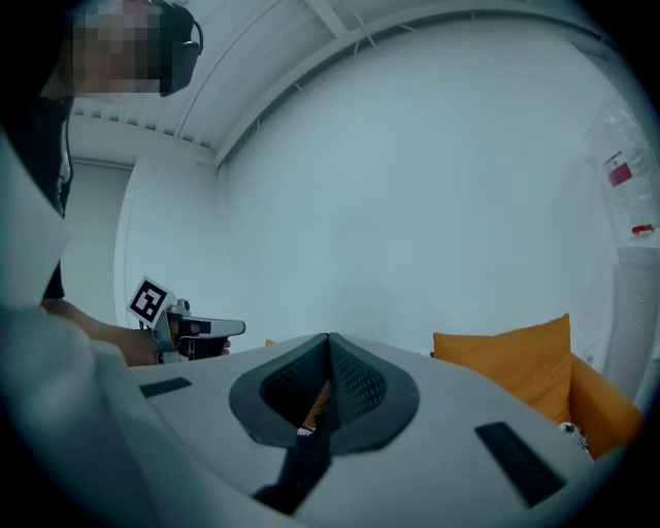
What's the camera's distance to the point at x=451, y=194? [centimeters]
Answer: ~47.4 centimeters
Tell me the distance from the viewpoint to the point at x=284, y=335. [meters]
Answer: ~0.904 meters
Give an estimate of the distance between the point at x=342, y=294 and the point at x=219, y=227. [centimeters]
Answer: ~137.5 centimeters
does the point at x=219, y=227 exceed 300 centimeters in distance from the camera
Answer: Nope
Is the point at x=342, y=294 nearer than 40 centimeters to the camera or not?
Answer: Nope
